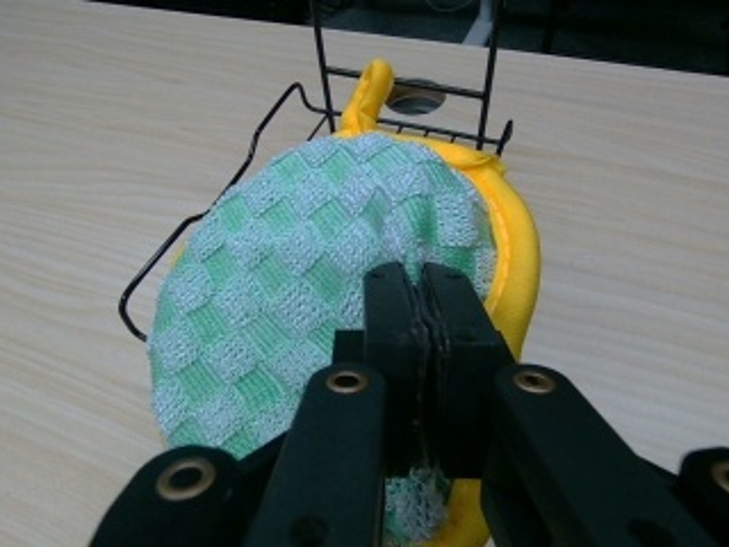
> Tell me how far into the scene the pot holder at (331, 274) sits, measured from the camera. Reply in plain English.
119mm.
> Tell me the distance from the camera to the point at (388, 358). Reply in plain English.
The depth is 77mm.
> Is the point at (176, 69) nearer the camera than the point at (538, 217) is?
No.
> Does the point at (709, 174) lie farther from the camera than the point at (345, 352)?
Yes.
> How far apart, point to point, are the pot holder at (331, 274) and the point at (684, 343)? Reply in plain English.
approx 220mm
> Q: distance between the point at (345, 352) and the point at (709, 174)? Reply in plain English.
About 333mm apart.
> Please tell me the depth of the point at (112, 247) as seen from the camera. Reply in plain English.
The camera is 331mm from the point at (112, 247).
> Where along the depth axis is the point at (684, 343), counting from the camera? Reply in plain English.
Approximately 251mm.
